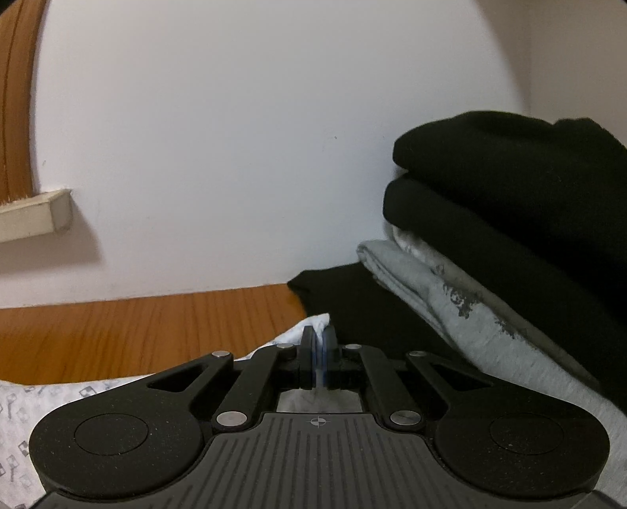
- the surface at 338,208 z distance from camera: 28.2 cm.
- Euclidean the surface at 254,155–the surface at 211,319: 14.4 cm.
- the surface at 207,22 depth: 17.7 cm.
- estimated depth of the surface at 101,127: 18.2 cm.
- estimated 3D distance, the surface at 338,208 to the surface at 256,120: 11.3 cm.
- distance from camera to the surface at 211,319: 23.5 cm.
